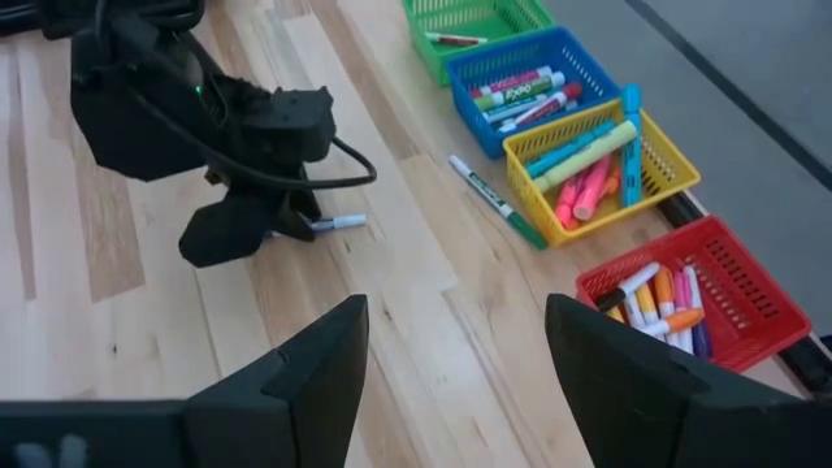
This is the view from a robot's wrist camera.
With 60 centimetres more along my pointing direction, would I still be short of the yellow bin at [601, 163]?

No

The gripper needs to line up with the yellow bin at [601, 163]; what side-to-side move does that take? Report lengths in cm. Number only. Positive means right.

17.2

